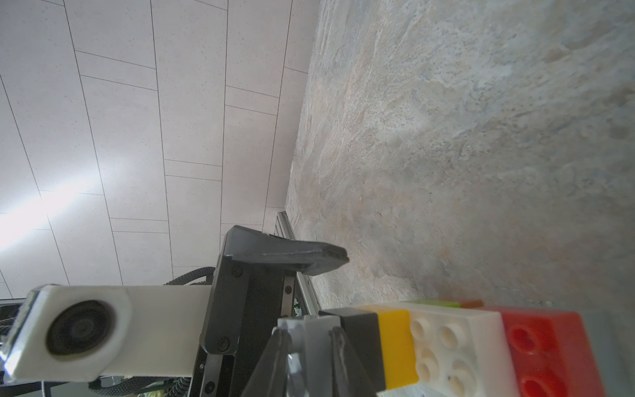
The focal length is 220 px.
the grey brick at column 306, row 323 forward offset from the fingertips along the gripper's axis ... 1 centimeter.
